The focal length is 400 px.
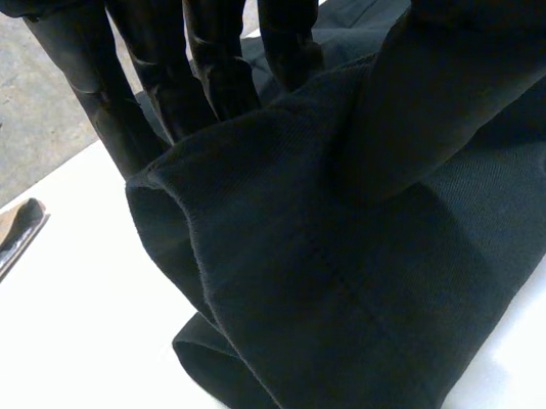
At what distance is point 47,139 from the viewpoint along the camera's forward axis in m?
0.66

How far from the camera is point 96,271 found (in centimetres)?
31.3

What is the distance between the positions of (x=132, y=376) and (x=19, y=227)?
0.32 m

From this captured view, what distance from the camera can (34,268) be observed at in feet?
1.23

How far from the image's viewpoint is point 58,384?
231 millimetres

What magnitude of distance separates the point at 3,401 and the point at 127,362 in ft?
0.30

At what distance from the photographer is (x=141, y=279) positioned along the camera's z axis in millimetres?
279

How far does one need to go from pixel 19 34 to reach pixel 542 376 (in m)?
0.74

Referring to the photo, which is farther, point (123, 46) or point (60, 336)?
point (123, 46)

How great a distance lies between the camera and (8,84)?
61.3cm

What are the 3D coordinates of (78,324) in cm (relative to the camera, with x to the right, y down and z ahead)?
(-13.3, 8.2, 27.0)

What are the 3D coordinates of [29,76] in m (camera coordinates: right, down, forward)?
(-0.378, -0.199, 0.624)

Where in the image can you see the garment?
(354, 306)

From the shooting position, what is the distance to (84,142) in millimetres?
691

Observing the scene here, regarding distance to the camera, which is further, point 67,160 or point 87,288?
point 67,160

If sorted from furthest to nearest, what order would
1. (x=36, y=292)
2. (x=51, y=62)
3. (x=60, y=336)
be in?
(x=51, y=62)
(x=36, y=292)
(x=60, y=336)

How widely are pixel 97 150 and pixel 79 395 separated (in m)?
0.48

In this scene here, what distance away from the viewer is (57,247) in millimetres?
385
